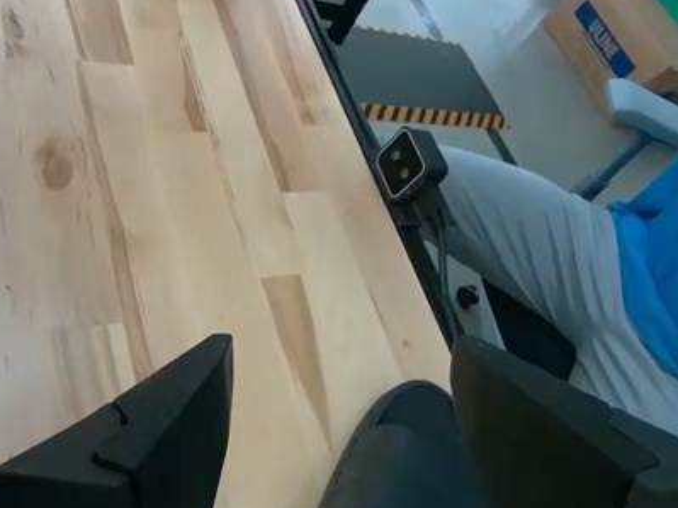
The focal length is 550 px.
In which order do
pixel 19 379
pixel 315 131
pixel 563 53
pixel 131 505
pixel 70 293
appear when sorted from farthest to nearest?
pixel 563 53 > pixel 315 131 > pixel 70 293 > pixel 19 379 > pixel 131 505

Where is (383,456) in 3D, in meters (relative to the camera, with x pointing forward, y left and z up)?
(0.300, -0.024, -0.111)

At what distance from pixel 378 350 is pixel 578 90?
9.998ft

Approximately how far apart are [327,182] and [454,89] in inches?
81.72

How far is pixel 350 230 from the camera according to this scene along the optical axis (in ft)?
1.426

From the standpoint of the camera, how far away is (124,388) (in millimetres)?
293

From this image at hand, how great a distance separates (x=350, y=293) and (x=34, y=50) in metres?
0.285

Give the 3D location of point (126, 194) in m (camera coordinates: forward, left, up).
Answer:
(0.355, 0.140, 0.039)

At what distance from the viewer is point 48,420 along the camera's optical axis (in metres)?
0.266

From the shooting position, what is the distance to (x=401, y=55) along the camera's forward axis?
2302 mm

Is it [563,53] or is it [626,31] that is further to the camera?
[563,53]

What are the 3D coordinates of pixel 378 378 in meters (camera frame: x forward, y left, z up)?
(0.375, -0.026, -0.084)

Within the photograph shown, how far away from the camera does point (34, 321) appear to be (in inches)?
11.29

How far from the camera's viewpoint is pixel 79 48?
1.311 feet

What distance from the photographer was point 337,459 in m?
0.330

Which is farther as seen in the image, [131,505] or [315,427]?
[315,427]

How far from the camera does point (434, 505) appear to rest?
0.295 metres

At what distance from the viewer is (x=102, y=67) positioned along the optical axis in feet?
1.318

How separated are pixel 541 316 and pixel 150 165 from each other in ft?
2.124

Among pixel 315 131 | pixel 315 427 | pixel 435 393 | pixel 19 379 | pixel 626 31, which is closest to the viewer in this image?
pixel 19 379

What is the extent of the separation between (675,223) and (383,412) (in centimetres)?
55.8

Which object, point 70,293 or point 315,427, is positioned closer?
point 70,293

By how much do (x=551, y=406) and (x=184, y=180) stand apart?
344 mm
